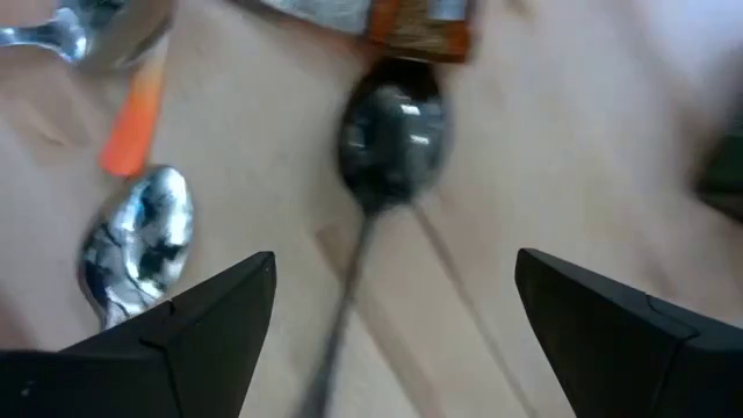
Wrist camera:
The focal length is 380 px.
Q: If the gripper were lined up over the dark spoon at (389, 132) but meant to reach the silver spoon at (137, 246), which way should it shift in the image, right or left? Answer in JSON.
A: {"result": "left"}
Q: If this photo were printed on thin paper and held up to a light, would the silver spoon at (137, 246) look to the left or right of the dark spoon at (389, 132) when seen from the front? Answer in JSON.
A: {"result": "left"}
